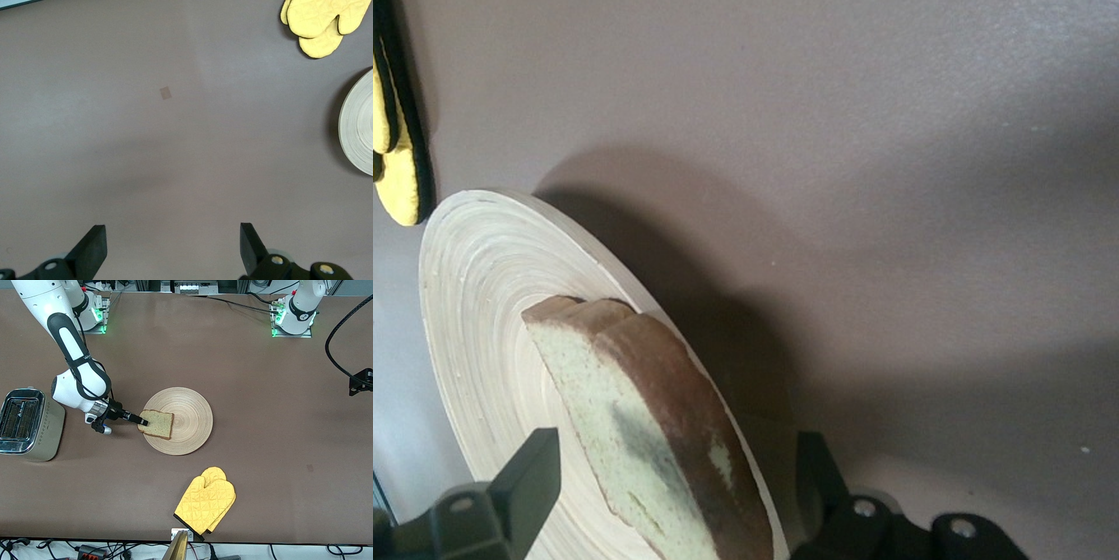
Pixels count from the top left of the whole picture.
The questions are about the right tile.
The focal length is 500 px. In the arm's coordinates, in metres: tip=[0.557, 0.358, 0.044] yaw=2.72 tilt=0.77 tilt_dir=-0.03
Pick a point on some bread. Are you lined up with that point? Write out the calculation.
Bread: at (647, 436)
Going straight down, the gripper lands at: (682, 451)
Error right in the picture ~ -0.005 m
Error up in the picture ~ 0.010 m
Picture right, in the arm's axes = (cos(yaw), sin(yaw)) = (cos(2.72), sin(2.72)) = (-0.912, 0.409)
Picture up, in the arm's axes = (-sin(yaw), cos(yaw)) = (-0.409, -0.912)
Move = error right * picture right + error up * picture up = -0.005 * (-0.912, 0.409) + 0.010 * (-0.409, -0.912) = (0.000, -0.011) m
New position = tip + move = (0.557, 0.358) + (0.000, -0.011) = (0.557, 0.347) m
Distance to move = sqrt(0.000**2 + (-0.011)**2) = 0.011 m
Lined up (within 0.02 m)? 0.011 < 0.02, so yes
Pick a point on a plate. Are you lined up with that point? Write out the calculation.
Plate: at (482, 296)
Going straight down, the gripper lands at: (682, 451)
Error right in the picture ~ -0.187 m
Error up in the picture ~ -0.006 m, ignoring height (the point only appears above the landing spot because of the viewpoint)
Picture right, in the arm's axes = (cos(yaw), sin(yaw)) = (cos(2.72), sin(2.72)) = (-0.912, 0.409)
Picture up, in the arm's axes = (-sin(yaw), cos(yaw)) = (-0.409, -0.912)
Move = error right * picture right + error up * picture up = -0.187 * (-0.912, 0.409) + (-0.006) * (-0.409, -0.912) = (0.173, -0.071) m
New position = tip + move = (0.557, 0.358) + (0.173, -0.071) = (0.730, 0.287) m
Distance to move = sqrt(0.173**2 + (-0.071)**2) = 0.187 m
Lined up (within 0.02 m)? 0.187 >= 0.02, so no
